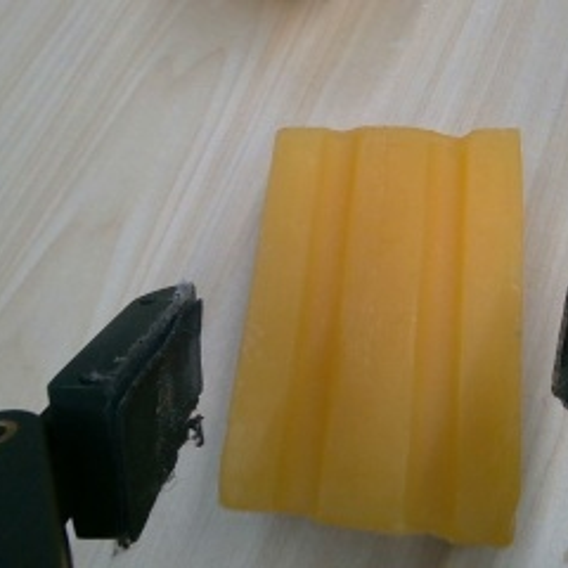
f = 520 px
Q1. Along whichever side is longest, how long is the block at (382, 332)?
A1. 4.1 inches

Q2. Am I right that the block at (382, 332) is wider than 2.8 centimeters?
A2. Yes

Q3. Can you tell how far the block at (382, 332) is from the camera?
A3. 5.0 inches

